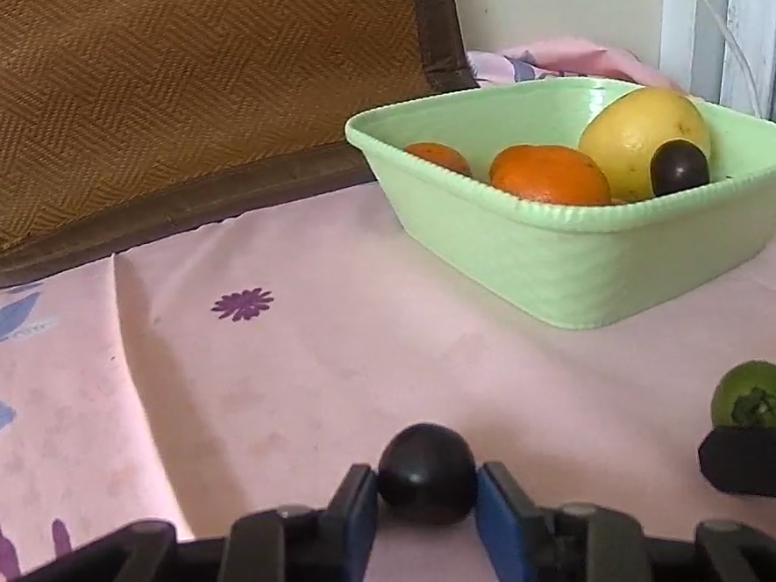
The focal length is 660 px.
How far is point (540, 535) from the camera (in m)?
0.11
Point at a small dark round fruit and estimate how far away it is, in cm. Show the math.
Location: (429, 463)
Edges: (427, 423), (427, 524)
Size in the image = 524 - 423 = 101 px
Real size ≈ 2.4 cm
Depth = focal length · real size / size in the image = 660 · 2.4 / 101 = 15.7 cm
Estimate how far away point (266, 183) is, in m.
0.36
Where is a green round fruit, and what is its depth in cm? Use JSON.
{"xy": [760, 392], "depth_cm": 16.0}
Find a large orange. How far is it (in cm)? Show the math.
Location: (556, 175)
Edges: (491, 166), (606, 181)
Size in the image = √((606 - 491)² + (181 - 166)²) = 116 px
Real size ≈ 3.9 cm
Depth = focal length · real size / size in the image = 660 · 3.9 / 116 = 22.2 cm
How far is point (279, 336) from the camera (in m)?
0.24
